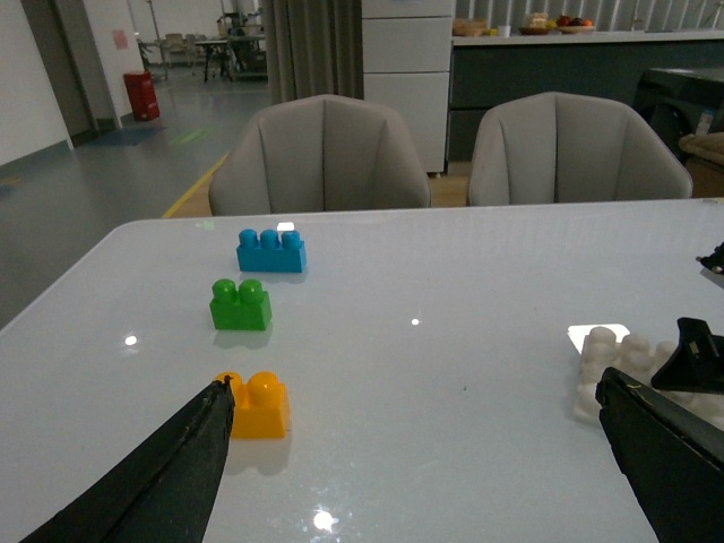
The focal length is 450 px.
- Distance (the spot at (487,322), the yellow block at (258,407)): 296 millimetres.
- the spot at (482,161) to the spot at (222,326) depth separation: 413 millimetres.
- less depth (the spot at (238,191) vs the yellow block at (258,407)): The yellow block at (258,407).
- the spot at (606,373) to the spot at (77,502) straight line: 103 millimetres.
- farther one between the spot at (77,502) and the spot at (606,373): The spot at (606,373).
- the spot at (664,317) z-depth: 548 millimetres.
- d(the spot at (222,326), the spot at (482,161)): 665 millimetres.
